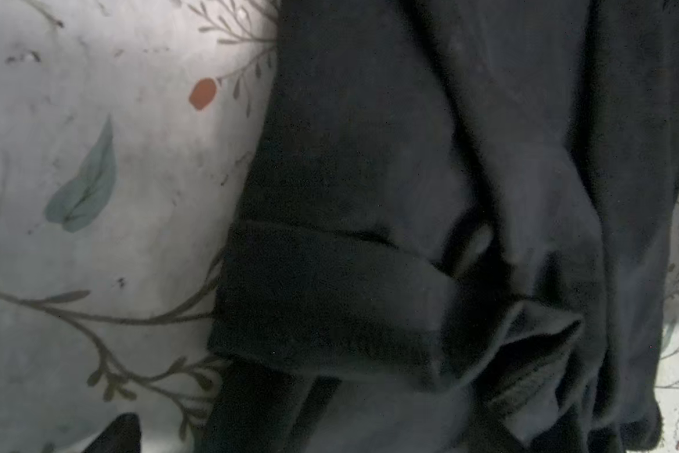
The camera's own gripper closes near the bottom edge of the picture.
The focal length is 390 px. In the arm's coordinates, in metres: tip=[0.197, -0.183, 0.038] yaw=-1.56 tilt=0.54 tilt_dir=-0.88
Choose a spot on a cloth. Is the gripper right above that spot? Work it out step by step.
Cloth: pixel (446, 251)
Spot straight below the gripper: (291, 427)
Error right in the picture ≈ 0.056 m
Error up in the picture ≈ 0.035 m
Picture right, in the arm's axes = (cos(yaw), sin(yaw)) = (cos(-1.56), sin(-1.56)) = (0.011, -1.000)
Picture up, in the arm's axes = (-sin(yaw), cos(yaw)) = (1.000, 0.011)
Move = error right × picture right + error up × picture up = 0.056 × (0.011, -1.000) + 0.035 × (1.000, 0.011) = (0.036, -0.056) m
Goal = tip + move = (0.197, -0.183) + (0.036, -0.056) = (0.233, -0.239) m
Distance to move = √(0.036² + (-0.056)²) = 0.067 m
Lined up (within 0.02 m)? 0.067 ≥ 0.02, so no
